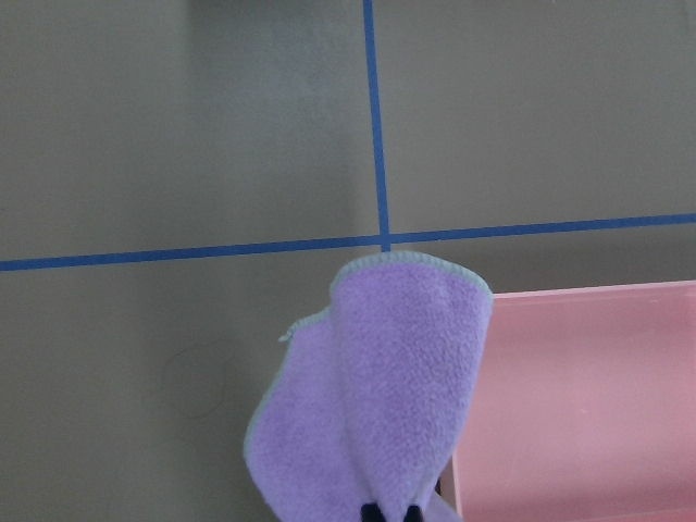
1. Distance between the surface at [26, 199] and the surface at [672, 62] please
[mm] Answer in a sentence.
The surface at [26, 199] and the surface at [672, 62] sit about 710 millimeters from each other.
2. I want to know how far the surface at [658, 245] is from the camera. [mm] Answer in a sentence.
Relative to the camera, the surface at [658, 245] sits at a depth of 539 millimeters.
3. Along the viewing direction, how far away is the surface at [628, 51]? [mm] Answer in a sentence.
In camera coordinates, the surface at [628, 51] has a depth of 562 millimeters.
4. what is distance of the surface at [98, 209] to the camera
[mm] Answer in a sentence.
The depth of the surface at [98, 209] is 508 millimeters.
